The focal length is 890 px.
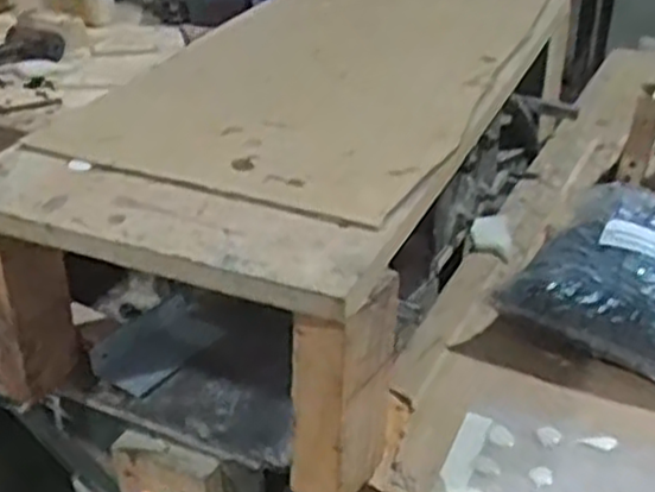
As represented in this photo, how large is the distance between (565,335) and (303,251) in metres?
0.338

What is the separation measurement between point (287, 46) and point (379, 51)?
10.2 cm

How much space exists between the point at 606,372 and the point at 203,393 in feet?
1.206

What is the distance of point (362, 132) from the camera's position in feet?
2.522

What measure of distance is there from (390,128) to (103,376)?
1.103ft

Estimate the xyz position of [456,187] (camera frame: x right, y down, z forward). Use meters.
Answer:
(0.134, -0.061, 0.928)

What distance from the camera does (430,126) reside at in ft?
2.501

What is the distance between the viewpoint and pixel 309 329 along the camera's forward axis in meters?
0.600

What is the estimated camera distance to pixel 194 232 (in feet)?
2.092

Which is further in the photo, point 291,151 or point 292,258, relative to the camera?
point 291,151

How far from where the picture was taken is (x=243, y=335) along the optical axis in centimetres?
83.8

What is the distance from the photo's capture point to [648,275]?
80.5 centimetres

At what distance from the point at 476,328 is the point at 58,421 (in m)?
0.408

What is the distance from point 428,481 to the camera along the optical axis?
2.300 feet

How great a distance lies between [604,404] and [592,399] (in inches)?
0.44

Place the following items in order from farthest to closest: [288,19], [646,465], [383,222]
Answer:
[288,19]
[646,465]
[383,222]

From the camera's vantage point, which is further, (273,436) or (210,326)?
(210,326)

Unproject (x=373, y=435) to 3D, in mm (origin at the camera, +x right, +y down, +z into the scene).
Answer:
(36, 148, 692)

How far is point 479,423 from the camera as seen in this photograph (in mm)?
753

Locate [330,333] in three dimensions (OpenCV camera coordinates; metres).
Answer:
(0.002, 0.058, 0.592)

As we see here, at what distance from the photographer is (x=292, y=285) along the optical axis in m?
0.574

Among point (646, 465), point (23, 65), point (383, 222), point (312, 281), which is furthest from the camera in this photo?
point (23, 65)

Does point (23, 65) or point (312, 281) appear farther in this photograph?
point (23, 65)
